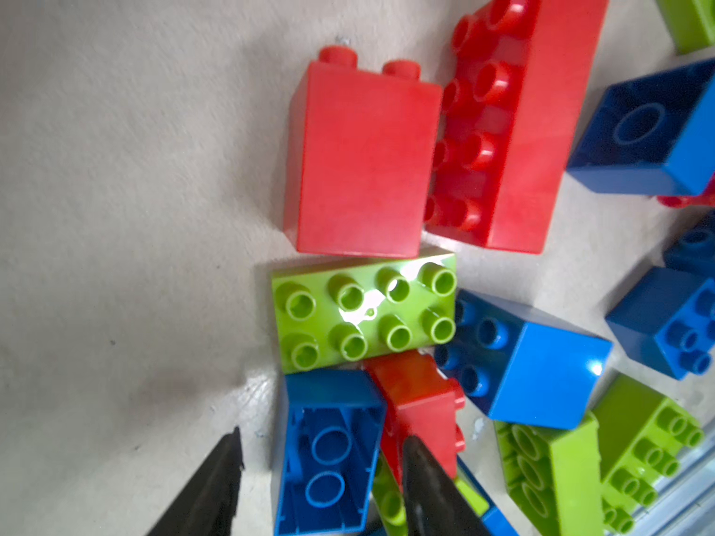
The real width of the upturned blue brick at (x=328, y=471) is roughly 3.1 centimeters.
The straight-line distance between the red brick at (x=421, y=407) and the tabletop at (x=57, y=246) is 11.6 centimeters.
